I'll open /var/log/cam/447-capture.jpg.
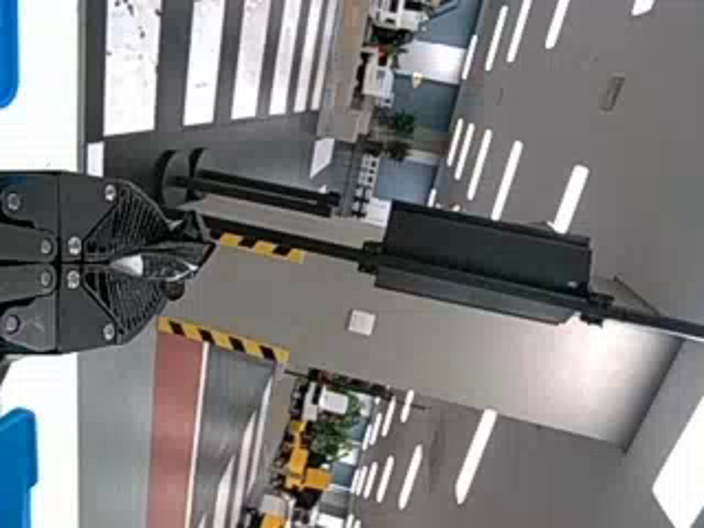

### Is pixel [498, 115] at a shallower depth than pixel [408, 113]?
yes

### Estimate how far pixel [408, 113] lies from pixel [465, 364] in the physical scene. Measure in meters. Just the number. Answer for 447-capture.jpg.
9.54

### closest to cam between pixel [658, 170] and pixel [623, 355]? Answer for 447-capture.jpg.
pixel [623, 355]

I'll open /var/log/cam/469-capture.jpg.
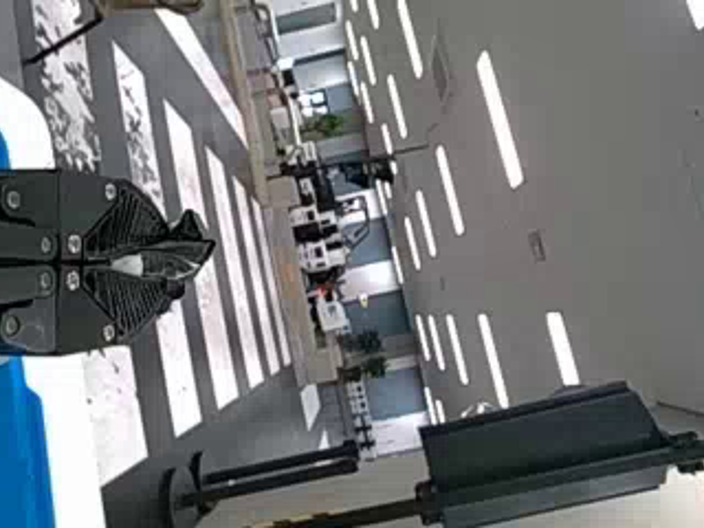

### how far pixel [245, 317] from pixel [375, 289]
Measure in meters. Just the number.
7.48

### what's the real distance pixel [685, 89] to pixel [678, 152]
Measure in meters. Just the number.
0.29

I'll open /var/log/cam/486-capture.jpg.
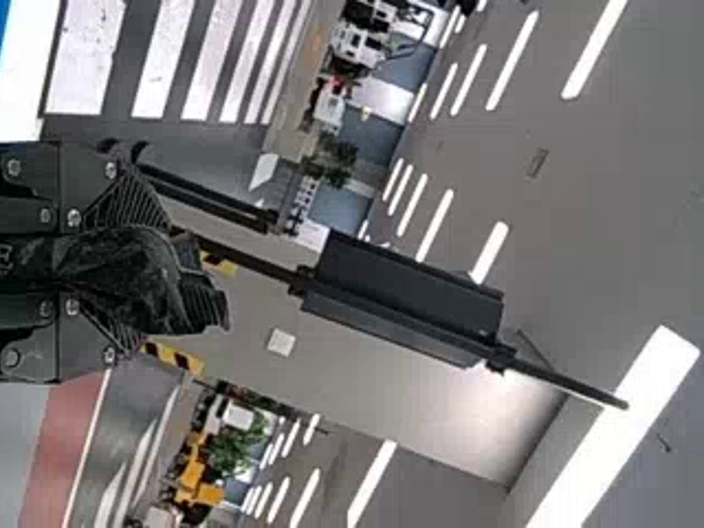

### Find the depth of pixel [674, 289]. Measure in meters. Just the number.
2.17

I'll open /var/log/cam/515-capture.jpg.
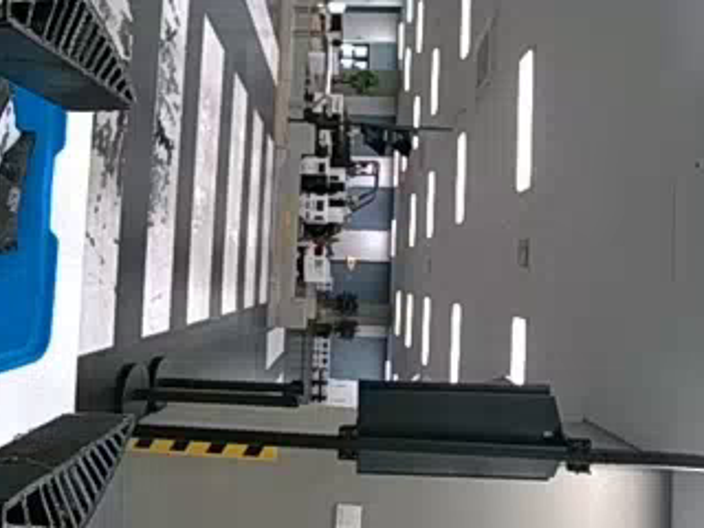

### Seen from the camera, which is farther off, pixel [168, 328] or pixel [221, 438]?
pixel [168, 328]

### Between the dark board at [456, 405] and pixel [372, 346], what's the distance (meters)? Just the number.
10.18

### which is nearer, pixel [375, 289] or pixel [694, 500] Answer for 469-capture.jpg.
pixel [694, 500]

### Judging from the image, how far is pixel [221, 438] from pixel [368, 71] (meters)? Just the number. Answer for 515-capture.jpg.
10.86

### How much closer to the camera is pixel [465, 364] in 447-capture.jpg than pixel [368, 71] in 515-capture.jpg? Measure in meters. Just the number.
8.63

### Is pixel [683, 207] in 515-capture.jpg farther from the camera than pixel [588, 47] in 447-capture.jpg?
no

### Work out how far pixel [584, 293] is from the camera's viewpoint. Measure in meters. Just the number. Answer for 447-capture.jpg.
1.63

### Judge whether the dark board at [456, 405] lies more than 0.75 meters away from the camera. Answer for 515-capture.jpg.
yes

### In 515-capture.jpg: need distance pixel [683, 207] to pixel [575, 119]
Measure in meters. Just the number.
1.31

